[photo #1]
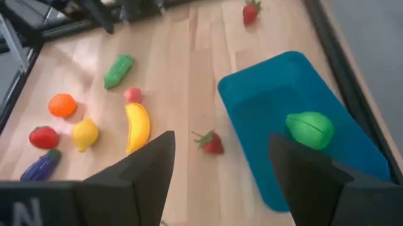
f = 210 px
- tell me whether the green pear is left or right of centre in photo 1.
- right
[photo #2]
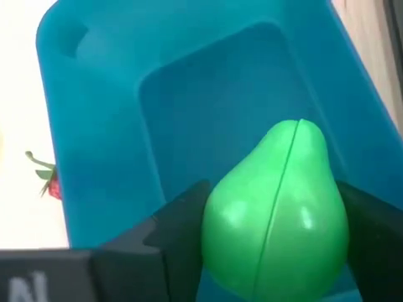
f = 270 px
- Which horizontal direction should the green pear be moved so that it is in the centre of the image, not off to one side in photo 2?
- left
